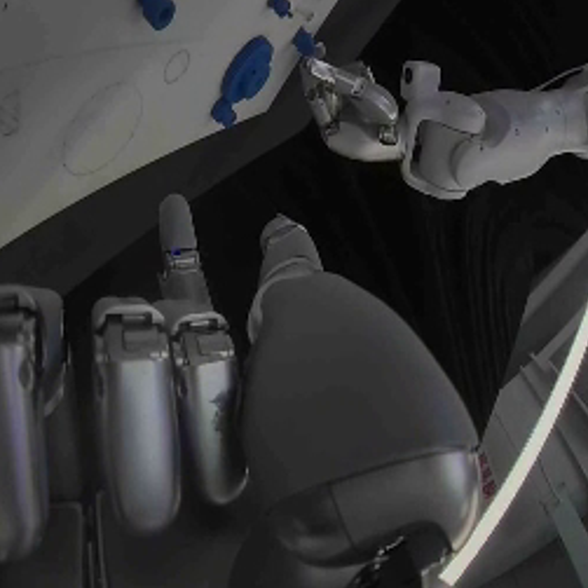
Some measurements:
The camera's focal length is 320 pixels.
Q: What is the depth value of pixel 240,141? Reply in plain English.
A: From the viewpoint of this photo, pixel 240,141 is 44.2 centimetres away.
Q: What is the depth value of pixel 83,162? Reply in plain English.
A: From the viewpoint of this photo, pixel 83,162 is 16.7 centimetres away.
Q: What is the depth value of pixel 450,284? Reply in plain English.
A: From the viewpoint of this photo, pixel 450,284 is 106.6 centimetres away.
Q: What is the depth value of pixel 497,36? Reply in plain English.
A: From the viewpoint of this photo, pixel 497,36 is 94.7 centimetres away.
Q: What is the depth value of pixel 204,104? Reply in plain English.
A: From the viewpoint of this photo, pixel 204,104 is 25.7 centimetres away.
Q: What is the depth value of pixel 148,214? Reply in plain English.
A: From the viewpoint of this photo, pixel 148,214 is 34.2 centimetres away.
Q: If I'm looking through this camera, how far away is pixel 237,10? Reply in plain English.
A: From the look of it, pixel 237,10 is 19.1 centimetres from the camera.
